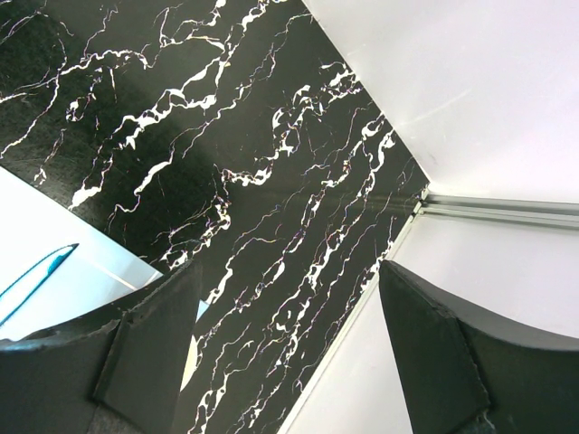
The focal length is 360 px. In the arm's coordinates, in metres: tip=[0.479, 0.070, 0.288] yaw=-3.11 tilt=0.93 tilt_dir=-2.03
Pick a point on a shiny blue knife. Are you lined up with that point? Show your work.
Shiny blue knife: at (16, 294)
Where the gripper would land if it went straight down: (154, 220)
Gap right in the picture ≈ -0.123 m
Gap up in the picture ≈ -0.062 m
Picture right, in the arm's axes = (cos(yaw), sin(yaw)) = (cos(-3.11), sin(-3.11)) = (-1.000, -0.032)
Picture up, in the arm's axes = (-sin(yaw), cos(yaw)) = (0.032, -1.000)
Move = gap right × picture right + gap up × picture up = -0.123 × (-1.000, -0.032) + (-0.062) × (0.032, -1.000) = (0.121, 0.066) m
Target = tip + move = (0.479, 0.070) + (0.121, 0.066) = (0.600, 0.136) m
Length of the move = √(0.121² + 0.066²) = 0.138 m
Lined up (within 0.02 m)? 0.138 ≥ 0.02, so no
